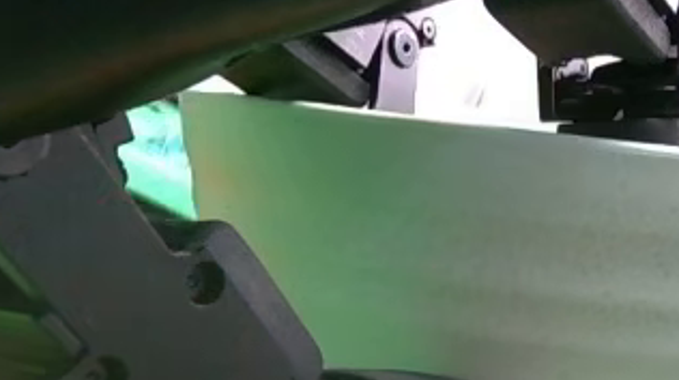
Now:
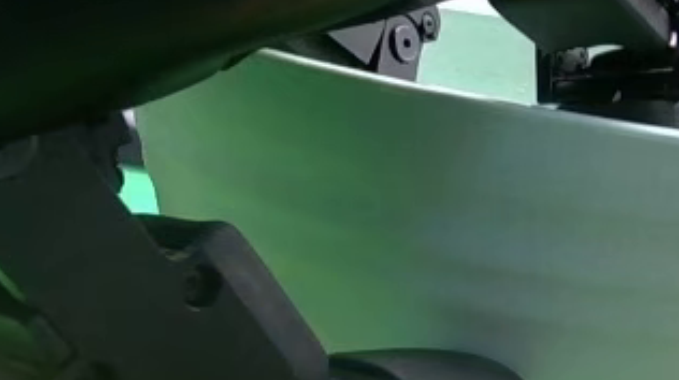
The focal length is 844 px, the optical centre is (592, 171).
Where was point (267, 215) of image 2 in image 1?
out of view
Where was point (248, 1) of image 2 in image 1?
on the gripper
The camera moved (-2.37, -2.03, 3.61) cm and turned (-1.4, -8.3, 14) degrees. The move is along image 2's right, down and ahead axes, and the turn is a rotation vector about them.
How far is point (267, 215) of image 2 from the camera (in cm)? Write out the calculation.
In image 1: out of view, so can't triangulate
Depth: about 10.3 cm
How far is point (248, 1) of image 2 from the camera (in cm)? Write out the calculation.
In image 1: it moves with the camera, so can't triangulate
Depth: about 5.5 cm
